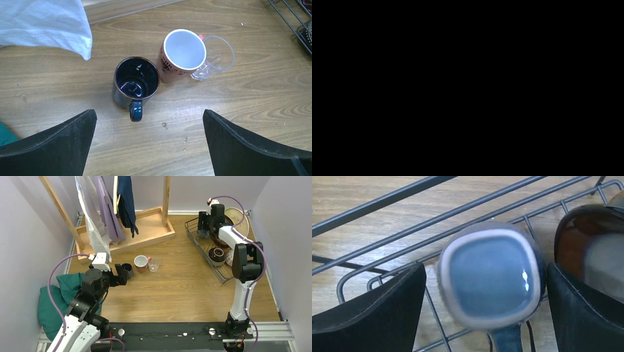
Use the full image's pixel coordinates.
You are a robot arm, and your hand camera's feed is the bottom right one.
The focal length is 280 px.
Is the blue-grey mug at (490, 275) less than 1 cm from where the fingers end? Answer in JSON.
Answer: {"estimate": false}
